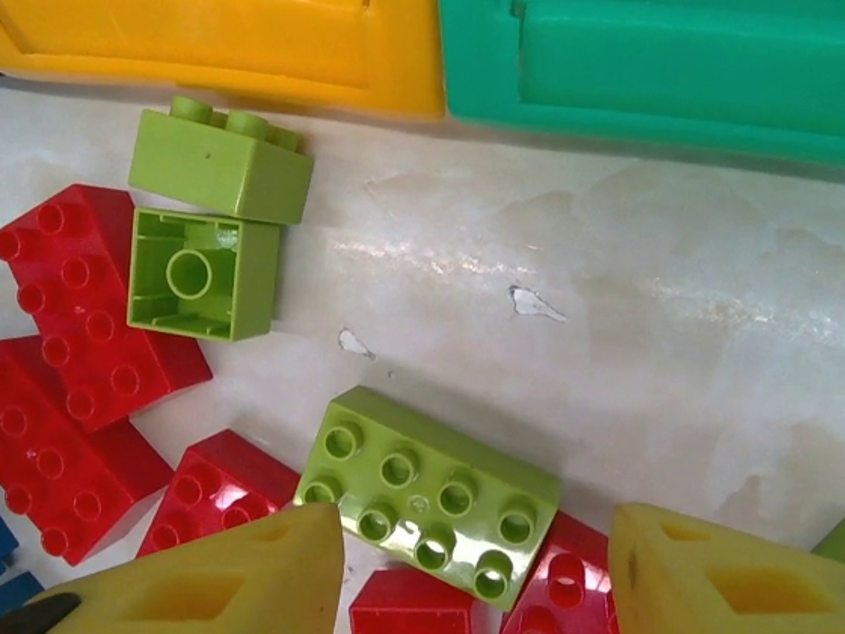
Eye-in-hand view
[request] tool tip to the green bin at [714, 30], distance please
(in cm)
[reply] 10
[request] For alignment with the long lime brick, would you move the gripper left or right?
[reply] left
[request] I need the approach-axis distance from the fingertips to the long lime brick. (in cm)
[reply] 5
